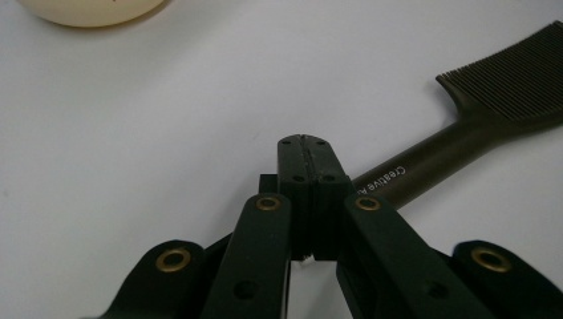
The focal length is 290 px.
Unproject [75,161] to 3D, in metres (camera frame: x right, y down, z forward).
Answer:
(-0.094, 0.001, 0.130)

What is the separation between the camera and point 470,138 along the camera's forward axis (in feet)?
0.42

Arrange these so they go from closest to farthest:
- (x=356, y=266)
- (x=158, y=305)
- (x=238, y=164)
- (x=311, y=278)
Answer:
1. (x=158, y=305)
2. (x=356, y=266)
3. (x=311, y=278)
4. (x=238, y=164)

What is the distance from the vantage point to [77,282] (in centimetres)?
10.7

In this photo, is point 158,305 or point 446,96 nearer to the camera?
point 158,305

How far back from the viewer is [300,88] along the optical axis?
153 millimetres

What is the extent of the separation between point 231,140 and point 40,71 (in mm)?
114

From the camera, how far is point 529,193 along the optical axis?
0.13m

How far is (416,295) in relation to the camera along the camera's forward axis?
0.05 metres

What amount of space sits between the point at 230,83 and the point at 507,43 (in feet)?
0.56

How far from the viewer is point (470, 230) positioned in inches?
4.75

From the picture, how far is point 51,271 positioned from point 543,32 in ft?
0.93

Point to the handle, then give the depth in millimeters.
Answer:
[425,164], 117 millimeters

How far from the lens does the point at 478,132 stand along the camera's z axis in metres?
0.13

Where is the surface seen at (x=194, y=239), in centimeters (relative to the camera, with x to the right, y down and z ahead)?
(-3.5, 3.2, 11.5)

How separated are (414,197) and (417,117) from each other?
0.05 metres

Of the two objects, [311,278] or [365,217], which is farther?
[311,278]

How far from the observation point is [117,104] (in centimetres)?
14.5
